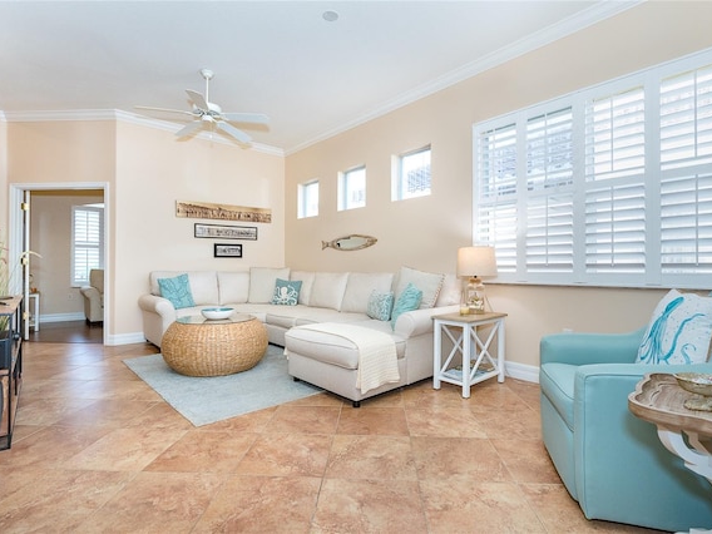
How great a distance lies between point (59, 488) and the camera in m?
1.67

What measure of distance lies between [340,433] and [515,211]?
237 centimetres

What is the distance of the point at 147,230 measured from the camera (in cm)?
490

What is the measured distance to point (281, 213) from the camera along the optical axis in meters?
6.23

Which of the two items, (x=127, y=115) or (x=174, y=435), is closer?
(x=174, y=435)

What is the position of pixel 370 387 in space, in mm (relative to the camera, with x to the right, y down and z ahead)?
(104, 870, 2589)

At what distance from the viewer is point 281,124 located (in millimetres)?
5051

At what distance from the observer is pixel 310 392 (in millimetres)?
2911

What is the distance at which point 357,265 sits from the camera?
4.88 meters

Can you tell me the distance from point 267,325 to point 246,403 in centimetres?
187

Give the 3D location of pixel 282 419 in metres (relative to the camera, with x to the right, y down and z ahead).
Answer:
(-0.49, 1.02, 2.42)

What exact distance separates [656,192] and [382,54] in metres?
2.47

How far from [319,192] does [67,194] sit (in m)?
4.82

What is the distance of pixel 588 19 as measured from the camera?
9.05 feet

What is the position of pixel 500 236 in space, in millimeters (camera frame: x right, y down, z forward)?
(1341, -284, 3329)

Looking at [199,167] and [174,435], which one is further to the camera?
[199,167]

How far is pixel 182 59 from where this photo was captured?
342 centimetres

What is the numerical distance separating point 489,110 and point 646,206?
5.19ft

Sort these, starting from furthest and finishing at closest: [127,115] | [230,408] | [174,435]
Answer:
[127,115]
[230,408]
[174,435]

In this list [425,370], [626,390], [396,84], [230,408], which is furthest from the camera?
[396,84]

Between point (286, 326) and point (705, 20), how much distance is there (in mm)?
4240

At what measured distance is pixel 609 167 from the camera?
105 inches

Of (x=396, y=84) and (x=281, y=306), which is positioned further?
(x=281, y=306)
